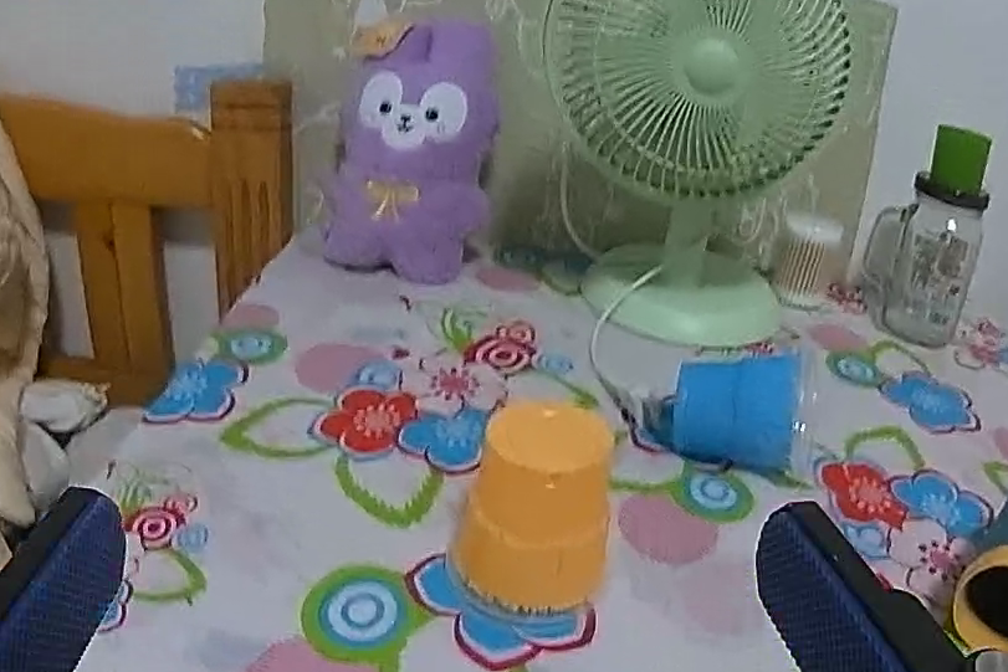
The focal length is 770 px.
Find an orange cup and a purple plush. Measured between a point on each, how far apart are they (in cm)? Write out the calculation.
Orange cup: pixel (526, 549), depth ≈ 29.3 cm
Purple plush: pixel (423, 112), depth ≈ 61.4 cm
Difference across the image ≈ 24.8 cm
Depth difference = 61.4 − 29.3 = 32.1 cm
Straight-line distance = √(difference across the image² + depth difference²) = √(24.8² + 32.1²) = 40.6 cm
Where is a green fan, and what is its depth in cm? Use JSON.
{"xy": [699, 27], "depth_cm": 43.9}
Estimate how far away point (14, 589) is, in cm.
7.8
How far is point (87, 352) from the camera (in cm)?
81.2
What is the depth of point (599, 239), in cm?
72.1
